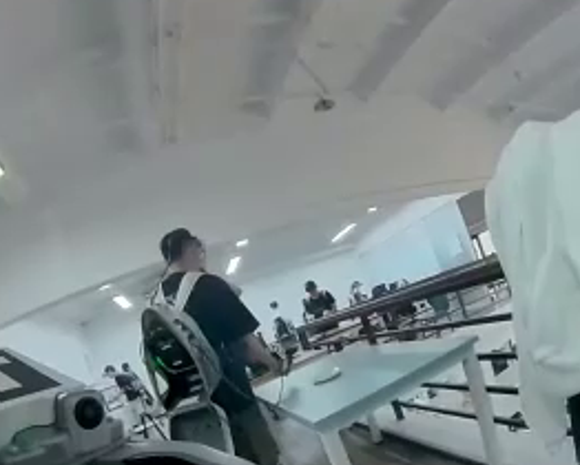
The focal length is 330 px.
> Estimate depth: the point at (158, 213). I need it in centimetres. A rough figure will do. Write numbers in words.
three hundred seventy-nine centimetres
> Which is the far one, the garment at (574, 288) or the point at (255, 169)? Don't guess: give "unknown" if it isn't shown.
the point at (255, 169)
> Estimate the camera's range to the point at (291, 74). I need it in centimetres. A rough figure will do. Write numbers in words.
three hundred seventy-five centimetres
